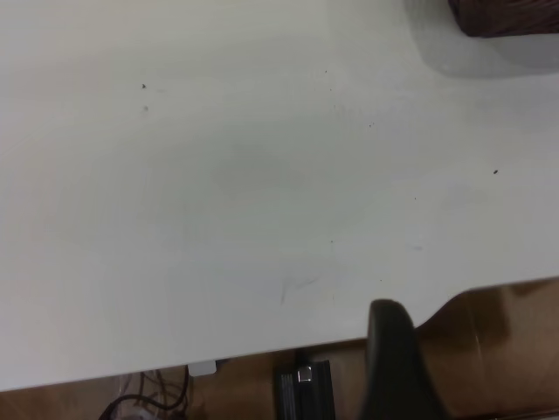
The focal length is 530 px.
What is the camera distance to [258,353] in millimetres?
392

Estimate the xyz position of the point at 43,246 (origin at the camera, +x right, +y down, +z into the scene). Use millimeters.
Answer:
(-185, 23, 412)

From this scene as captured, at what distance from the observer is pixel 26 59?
1.490ft

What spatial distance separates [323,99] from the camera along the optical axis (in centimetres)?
44.3

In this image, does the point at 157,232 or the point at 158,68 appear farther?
the point at 158,68

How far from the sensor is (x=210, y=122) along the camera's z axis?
438 mm

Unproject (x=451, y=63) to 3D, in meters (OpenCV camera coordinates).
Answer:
(0.139, -0.128, 0.452)

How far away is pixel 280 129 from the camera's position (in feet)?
1.432

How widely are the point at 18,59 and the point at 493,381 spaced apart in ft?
2.942

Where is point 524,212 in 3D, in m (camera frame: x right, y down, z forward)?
(0.184, -0.003, 0.416)

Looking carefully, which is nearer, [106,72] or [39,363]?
[39,363]

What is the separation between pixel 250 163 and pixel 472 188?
17.6 centimetres

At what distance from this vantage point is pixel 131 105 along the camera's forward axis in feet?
1.453

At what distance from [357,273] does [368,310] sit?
28 mm

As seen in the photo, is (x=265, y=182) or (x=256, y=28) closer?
(x=265, y=182)

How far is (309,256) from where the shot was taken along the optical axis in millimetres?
408

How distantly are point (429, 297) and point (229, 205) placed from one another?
167 millimetres

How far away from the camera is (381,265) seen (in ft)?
1.330

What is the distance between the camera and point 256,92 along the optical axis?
17.54 inches

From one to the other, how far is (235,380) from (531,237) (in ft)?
2.103

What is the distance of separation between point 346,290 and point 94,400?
0.667m
